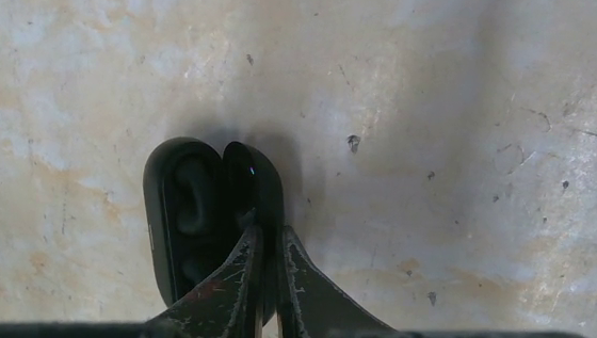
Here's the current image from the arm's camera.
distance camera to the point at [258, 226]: 0.15 m
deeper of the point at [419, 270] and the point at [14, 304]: the point at [14, 304]
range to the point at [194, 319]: 0.08 m
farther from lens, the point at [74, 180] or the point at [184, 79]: the point at [74, 180]
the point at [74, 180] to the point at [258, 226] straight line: 0.10 m
